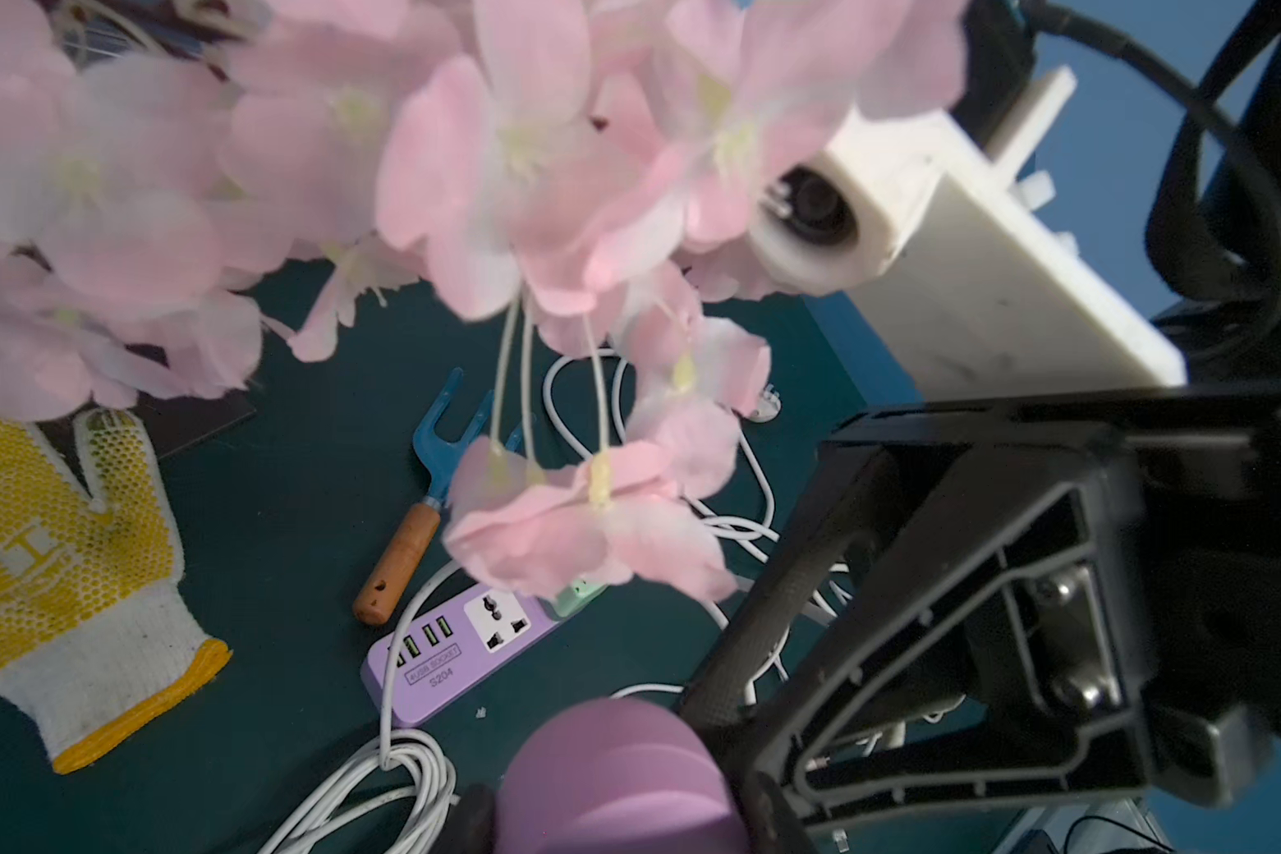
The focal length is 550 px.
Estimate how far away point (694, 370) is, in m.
0.113
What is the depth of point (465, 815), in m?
0.083
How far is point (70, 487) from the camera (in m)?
0.287
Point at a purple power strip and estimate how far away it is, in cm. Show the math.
Location: (486, 625)
Endpoints: (432, 609), (482, 679)
Span in the image = √((482 − 432)² + (679 − 609)²) = 86 px
Real span ≈ 4.8 cm
Depth = focal length × real span / span in the image = 550 × 4.8 / 86 = 30.7 cm
